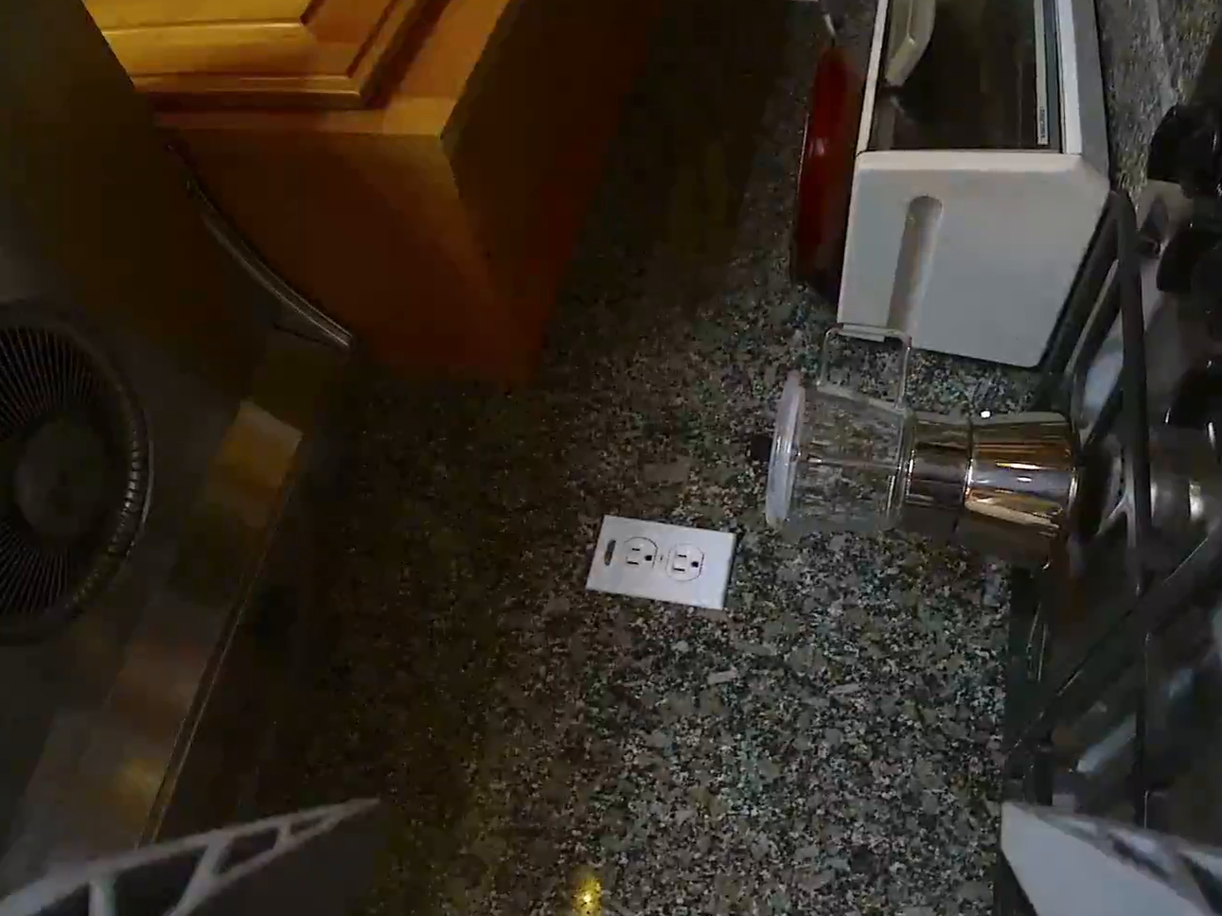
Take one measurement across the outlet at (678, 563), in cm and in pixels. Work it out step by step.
Actual span ≈ 11.3 cm
Edges: (593, 550), (728, 572)
Span in the image = √((728 - 593)² + (572 - 550)²) = 137 px
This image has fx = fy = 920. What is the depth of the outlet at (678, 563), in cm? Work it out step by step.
Distance from the camera = focal length · actual span / span in the image = 920 · 11.3 / 137 = 75.9 cm
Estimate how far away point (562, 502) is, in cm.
78.7
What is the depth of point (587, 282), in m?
0.892
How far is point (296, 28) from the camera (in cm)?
62.8
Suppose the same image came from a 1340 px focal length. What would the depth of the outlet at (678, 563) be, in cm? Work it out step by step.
Distance from the camera = focal length · actual span / span in the image = 1340 · 11.3 / 137 = 110.5 cm
